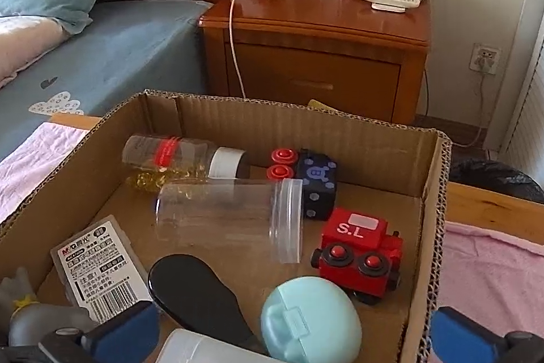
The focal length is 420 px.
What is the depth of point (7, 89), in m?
0.67
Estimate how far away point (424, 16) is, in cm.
83.2
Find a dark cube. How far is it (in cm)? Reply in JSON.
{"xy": [315, 170], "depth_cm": 30.2}
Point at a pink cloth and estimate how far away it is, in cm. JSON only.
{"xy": [508, 282], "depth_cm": 27.6}
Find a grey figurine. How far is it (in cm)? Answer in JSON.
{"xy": [20, 318], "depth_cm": 19.3}
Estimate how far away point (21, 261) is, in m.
0.23
